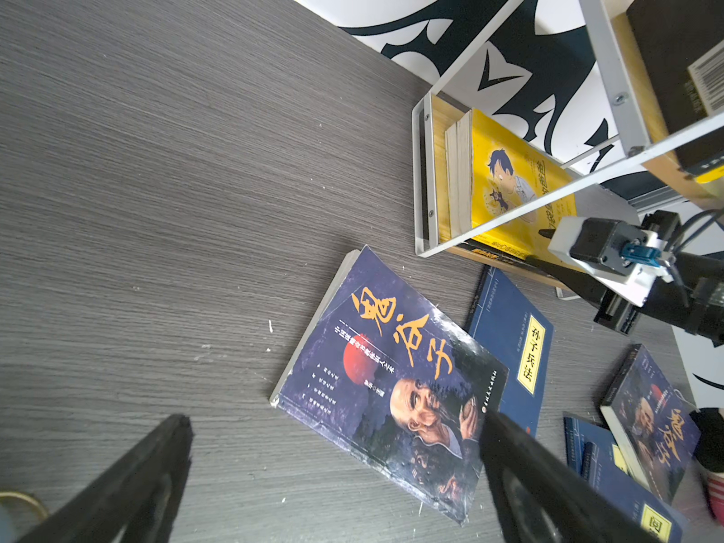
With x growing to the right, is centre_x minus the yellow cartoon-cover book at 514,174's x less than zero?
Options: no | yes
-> yes
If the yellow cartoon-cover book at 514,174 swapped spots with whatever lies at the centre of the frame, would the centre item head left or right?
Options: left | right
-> right
